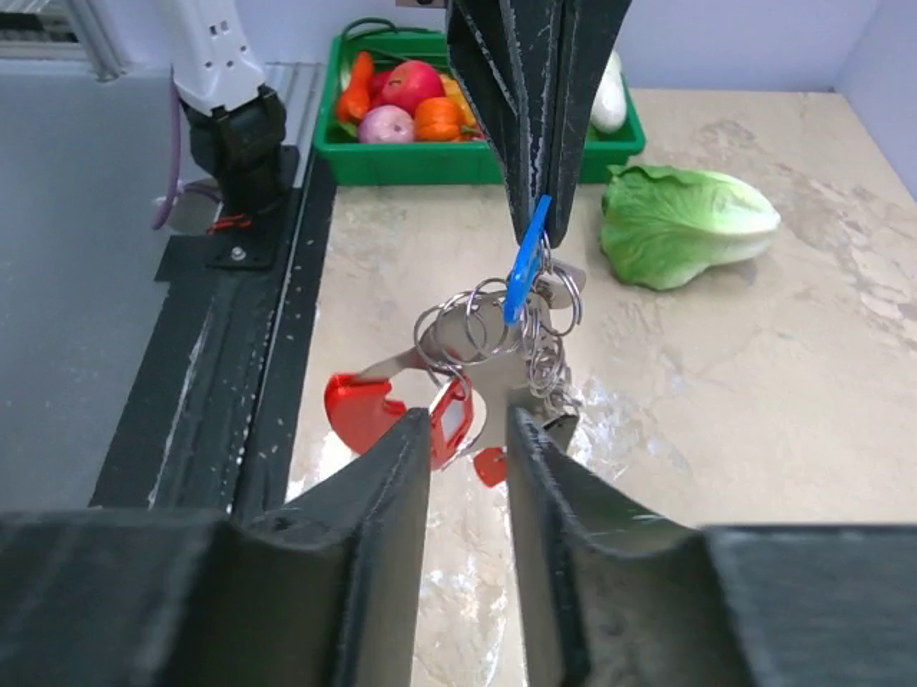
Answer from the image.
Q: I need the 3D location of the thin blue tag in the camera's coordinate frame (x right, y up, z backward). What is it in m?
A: (0.015, 0.023, -0.147)
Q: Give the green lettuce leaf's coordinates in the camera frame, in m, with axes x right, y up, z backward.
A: (0.201, 0.126, -0.544)
